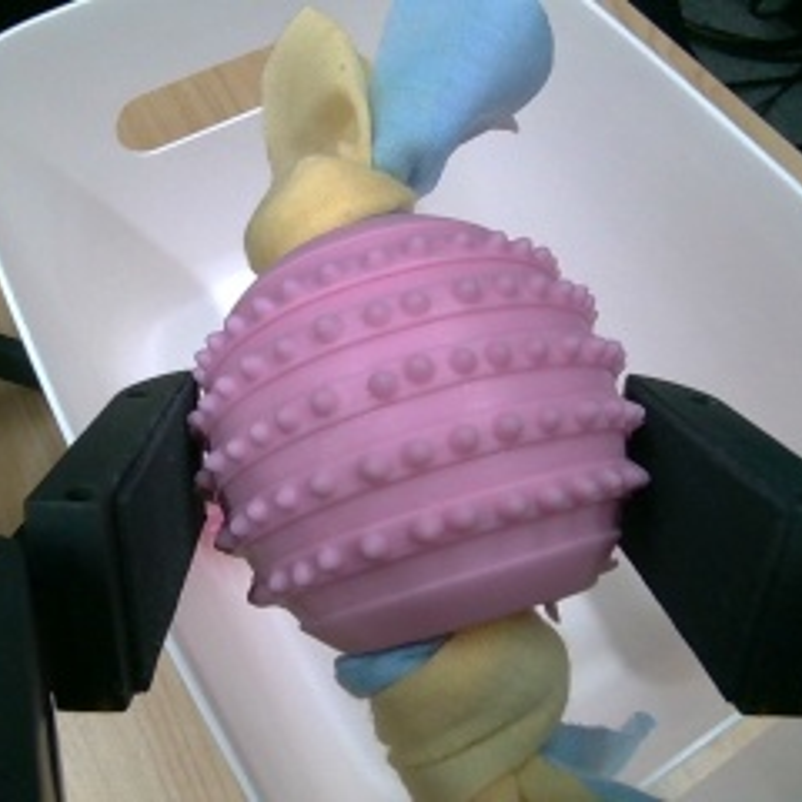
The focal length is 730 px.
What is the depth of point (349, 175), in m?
0.09
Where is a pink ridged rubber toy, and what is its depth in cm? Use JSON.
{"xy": [416, 422], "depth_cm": 6.9}
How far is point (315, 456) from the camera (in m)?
0.07
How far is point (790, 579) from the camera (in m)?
0.07
